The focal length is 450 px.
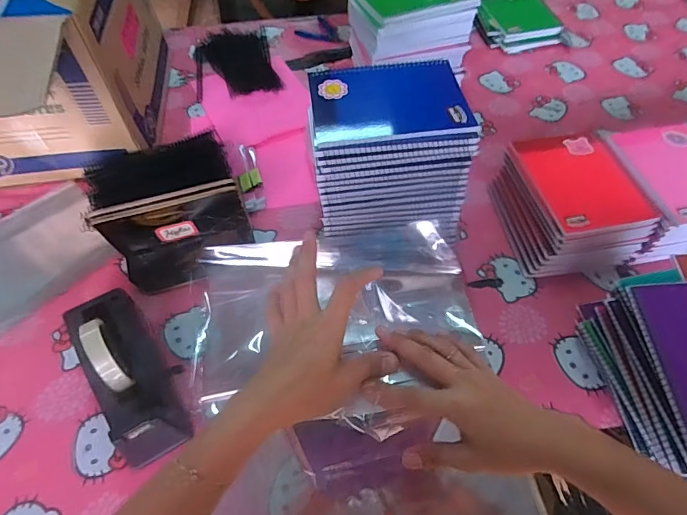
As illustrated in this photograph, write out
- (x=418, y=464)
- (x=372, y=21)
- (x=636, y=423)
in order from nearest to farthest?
(x=418, y=464) < (x=636, y=423) < (x=372, y=21)

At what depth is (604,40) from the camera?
110.5 centimetres

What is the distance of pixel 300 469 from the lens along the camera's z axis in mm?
552

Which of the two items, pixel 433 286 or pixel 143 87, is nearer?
pixel 433 286

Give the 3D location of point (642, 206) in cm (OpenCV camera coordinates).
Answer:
(44.4, -7.6, 65.0)

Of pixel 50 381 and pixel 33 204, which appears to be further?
pixel 33 204

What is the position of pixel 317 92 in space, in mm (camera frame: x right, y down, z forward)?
(-34, -220, 604)

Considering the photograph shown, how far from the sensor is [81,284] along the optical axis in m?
0.736

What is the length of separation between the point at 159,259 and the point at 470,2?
2.366 feet

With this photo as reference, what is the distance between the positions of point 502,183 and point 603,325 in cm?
31.6

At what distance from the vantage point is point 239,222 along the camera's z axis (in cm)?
74.5

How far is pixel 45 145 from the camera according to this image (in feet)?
2.704

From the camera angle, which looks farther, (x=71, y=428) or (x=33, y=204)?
(x=33, y=204)

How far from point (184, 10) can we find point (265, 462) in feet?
7.611

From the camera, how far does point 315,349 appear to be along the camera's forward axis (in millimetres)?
371

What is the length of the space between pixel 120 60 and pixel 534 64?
2.892ft

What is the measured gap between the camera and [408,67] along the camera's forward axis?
0.632 meters

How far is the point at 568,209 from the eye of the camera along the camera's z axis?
73.7cm

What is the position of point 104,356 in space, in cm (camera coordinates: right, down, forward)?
(-27.6, 11.5, 53.8)

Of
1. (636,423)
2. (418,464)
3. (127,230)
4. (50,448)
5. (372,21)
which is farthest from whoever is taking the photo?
(372,21)

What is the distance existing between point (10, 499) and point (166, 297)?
30.3cm

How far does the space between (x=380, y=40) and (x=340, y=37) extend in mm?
374

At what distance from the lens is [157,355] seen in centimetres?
61.5
